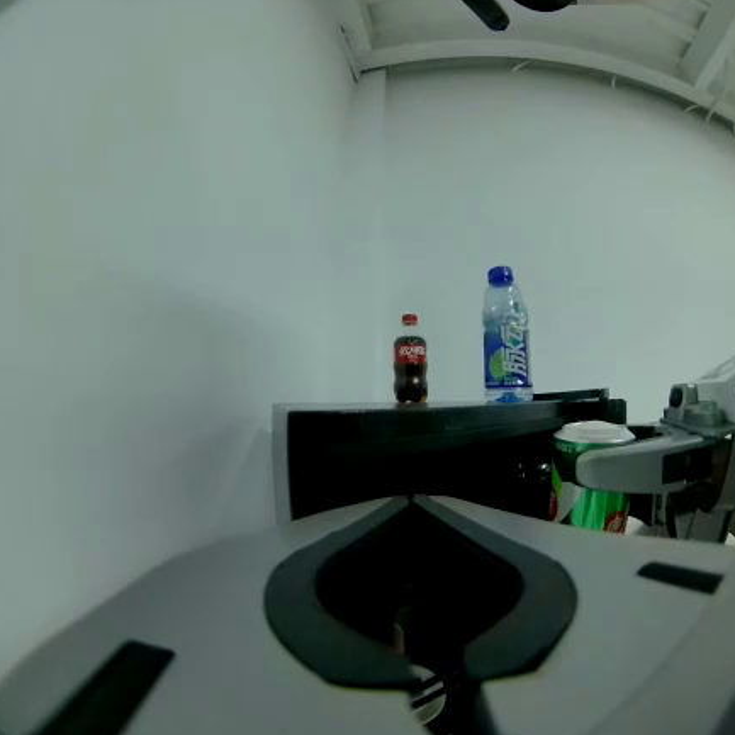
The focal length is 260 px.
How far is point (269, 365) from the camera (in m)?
0.513
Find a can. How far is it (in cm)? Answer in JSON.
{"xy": [574, 504], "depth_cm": 14.9}
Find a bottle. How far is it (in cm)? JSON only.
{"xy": [506, 338], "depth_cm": 33.9}
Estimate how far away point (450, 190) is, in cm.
80.0
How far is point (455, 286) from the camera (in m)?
0.763
